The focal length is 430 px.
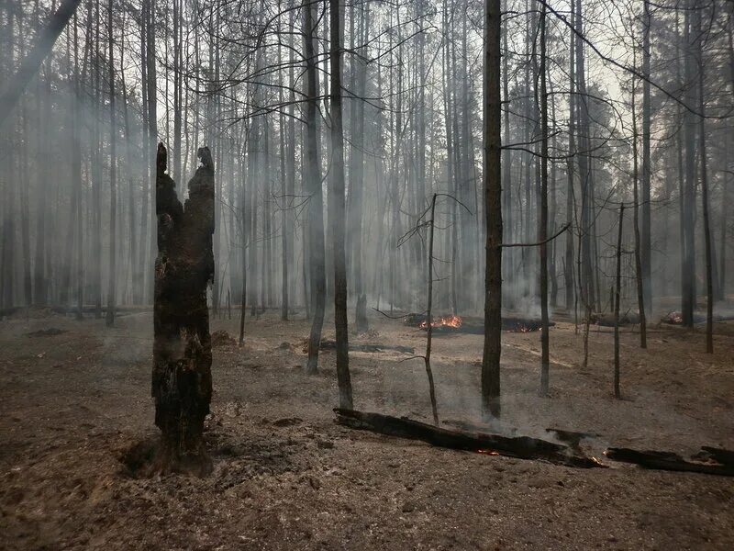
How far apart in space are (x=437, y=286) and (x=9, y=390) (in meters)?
22.4

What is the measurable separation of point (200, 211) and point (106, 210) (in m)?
38.4

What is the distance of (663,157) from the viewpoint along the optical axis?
22891 millimetres

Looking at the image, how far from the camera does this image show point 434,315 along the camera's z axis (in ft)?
56.1

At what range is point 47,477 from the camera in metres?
3.14

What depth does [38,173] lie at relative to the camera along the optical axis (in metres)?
20.8

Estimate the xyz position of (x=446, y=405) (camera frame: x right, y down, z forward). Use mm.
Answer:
(1182, 1933, 6406)

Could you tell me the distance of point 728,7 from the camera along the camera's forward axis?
11.9 ft

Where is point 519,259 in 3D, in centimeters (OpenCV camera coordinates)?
(888, -93, 2502)

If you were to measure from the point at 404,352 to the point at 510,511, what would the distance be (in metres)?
7.48

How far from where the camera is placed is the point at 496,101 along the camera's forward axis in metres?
4.54

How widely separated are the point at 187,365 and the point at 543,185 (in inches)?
217

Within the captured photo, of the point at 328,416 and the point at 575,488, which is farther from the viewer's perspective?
the point at 328,416

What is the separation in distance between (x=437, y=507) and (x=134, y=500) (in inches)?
80.6

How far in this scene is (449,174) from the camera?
22.5m

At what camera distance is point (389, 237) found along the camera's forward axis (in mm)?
23312

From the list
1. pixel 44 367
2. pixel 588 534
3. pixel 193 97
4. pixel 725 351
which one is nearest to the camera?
pixel 588 534

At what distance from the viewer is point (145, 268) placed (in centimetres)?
2878

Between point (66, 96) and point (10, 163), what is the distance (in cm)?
569

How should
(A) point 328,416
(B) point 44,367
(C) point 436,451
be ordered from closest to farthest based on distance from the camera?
(C) point 436,451 → (A) point 328,416 → (B) point 44,367

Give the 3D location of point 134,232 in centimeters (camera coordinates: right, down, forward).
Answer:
(-1364, -250, 2523)

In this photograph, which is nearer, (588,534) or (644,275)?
(588,534)

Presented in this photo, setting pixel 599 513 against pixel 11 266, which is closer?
pixel 599 513
